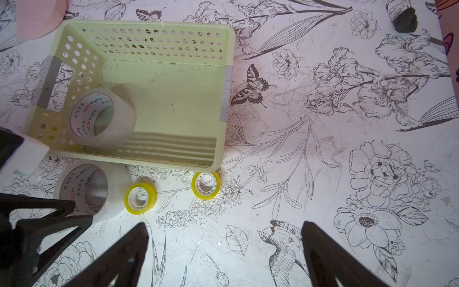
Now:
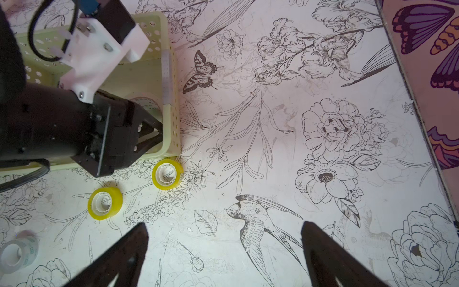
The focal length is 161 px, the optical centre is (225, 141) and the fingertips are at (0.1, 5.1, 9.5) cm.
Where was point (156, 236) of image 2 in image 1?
[186, 242]
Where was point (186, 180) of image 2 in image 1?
[222, 193]
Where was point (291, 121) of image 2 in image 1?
[338, 156]
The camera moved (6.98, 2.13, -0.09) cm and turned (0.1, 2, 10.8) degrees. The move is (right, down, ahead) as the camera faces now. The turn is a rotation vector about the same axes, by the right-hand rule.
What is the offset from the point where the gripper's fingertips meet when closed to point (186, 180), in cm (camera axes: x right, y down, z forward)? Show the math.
Match in image 1: (222, 193)
Lens distortion: small
Without the rotation = (222, 193) rotated by (-0.1, -2, -10.8) degrees = (226, 193)
Disparity in x = 226 - 186 = 40 px
Pixels from centre = 226 - 225 = 1 px
Depth = (focal length * move right - pixels from centre * move ahead) / disparity = (161 * 6.98 - 1 * (-0.09)) / 40 = (1123.78 - (-0.09)) / 40 = 1123.87 / 40 = 28.1 cm
Right of the camera ≈ -6.8 cm
Down from the camera ≈ 6.4 cm
From the fingertips = (right, down, depth) - fingertips = (-6.8, 6.4, 28.1) - (0.1, 5.1, 9.5) = (-6.9, 1.3, 18.6) cm
Between the fingers? no
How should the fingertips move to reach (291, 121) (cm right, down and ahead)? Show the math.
Match in image 1: (338, 156)
Lens distortion: small
Without the rotation = (338, 156) rotated by (-0.1, -2, -10.8) degrees = (331, 136)
Disparity in x = 331 - 291 = 40 px
Pixels from centre = 331 - 225 = 106 px
Depth = (focal length * move right - pixels from centre * move ahead) / disparity = (161 * 6.98 - 106 * (-0.09)) / 40 = (1123.78 - (-9.54)) / 40 = 1133.32 / 40 = 28.3 cm
Right of the camera ≈ 11.5 cm
Down from the camera ≈ -3.2 cm
From the fingertips = (right, down, depth) - fingertips = (11.5, -3.2, 28.3) - (0.1, 5.1, 9.5) = (11.4, -8.3, 18.8) cm
Between the fingers? no
